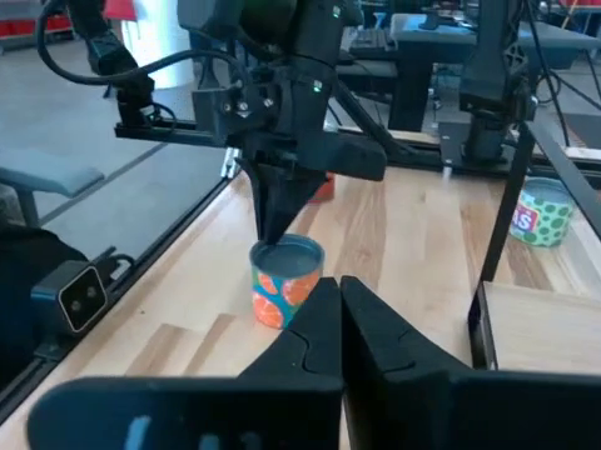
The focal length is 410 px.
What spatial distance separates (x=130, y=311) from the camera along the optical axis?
36.7cm

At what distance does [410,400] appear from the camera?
54mm

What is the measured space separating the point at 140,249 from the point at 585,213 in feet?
1.337

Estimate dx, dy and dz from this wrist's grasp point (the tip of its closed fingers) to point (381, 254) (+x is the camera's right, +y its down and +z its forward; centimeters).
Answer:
(8.2, 1.3, 34.7)

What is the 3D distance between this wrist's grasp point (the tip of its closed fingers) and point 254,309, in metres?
0.260

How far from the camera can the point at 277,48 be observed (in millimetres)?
308

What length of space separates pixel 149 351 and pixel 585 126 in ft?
14.324

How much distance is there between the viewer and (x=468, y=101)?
573 mm

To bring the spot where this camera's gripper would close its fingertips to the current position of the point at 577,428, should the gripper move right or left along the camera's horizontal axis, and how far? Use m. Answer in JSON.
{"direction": "right", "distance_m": 0.016}

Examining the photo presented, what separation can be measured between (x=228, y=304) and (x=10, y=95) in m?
5.330

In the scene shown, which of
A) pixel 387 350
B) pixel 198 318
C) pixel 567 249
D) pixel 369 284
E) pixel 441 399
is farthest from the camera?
pixel 567 249

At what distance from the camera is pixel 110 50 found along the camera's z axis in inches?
26.72

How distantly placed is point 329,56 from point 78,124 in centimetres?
387.9

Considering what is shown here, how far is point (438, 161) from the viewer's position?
2.114 ft

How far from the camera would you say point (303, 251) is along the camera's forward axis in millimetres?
353

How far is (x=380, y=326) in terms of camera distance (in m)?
0.075

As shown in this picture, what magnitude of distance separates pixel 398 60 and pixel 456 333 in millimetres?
851

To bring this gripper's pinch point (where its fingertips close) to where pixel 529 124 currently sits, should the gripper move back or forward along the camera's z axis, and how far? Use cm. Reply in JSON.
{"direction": "forward", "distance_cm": 16.4}

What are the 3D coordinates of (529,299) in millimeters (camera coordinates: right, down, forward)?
(181, 59, 324)

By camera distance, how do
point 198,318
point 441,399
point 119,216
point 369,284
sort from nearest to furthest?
point 441,399 → point 198,318 → point 369,284 → point 119,216

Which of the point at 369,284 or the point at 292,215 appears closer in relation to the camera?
the point at 292,215

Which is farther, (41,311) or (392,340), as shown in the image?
(41,311)

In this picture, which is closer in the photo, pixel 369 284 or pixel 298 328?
pixel 298 328

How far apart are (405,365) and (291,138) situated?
26.7 cm

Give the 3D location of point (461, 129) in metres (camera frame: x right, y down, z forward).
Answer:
(0.290, -0.173, 0.740)

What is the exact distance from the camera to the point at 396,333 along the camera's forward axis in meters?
0.072

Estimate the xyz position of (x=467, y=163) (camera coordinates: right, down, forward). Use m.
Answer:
(0.255, -0.095, 0.626)
